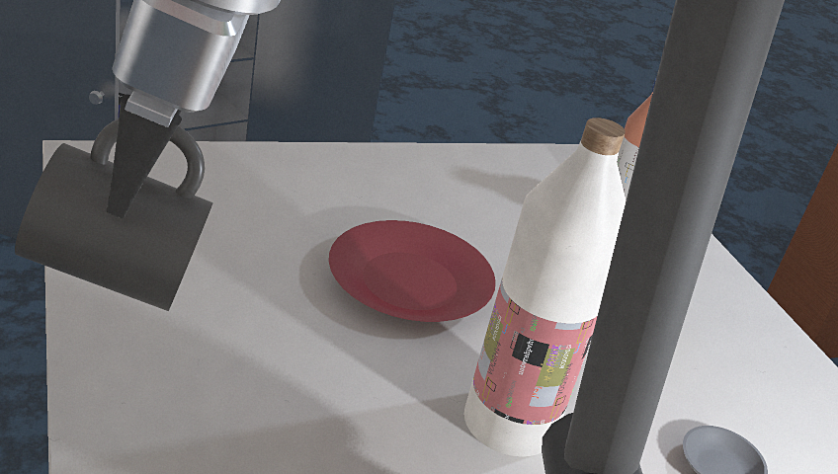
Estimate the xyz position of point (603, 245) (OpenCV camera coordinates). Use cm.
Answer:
(14.1, 0.6, 74.2)

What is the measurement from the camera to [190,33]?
0.444m

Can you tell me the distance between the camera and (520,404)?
0.831 m

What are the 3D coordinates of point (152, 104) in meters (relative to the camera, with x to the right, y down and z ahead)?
(-0.128, -0.064, 0.465)

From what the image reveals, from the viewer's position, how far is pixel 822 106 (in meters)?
3.870

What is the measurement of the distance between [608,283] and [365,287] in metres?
0.463

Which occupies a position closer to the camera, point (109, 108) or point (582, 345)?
point (582, 345)

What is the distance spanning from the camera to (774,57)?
13.948ft

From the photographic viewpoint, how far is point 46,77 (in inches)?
77.44

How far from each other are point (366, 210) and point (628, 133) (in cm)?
33.5

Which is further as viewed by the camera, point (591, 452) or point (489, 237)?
point (489, 237)

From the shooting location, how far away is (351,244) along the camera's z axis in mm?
1067

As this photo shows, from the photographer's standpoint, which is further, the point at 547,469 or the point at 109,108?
the point at 109,108

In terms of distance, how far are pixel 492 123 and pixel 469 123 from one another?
0.271ft

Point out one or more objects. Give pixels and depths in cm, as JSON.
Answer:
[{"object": "bottle", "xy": [548, 296], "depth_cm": 76.9}]

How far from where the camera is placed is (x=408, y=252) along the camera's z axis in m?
1.094

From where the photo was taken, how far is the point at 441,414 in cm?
89.2

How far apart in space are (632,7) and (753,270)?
6.916ft
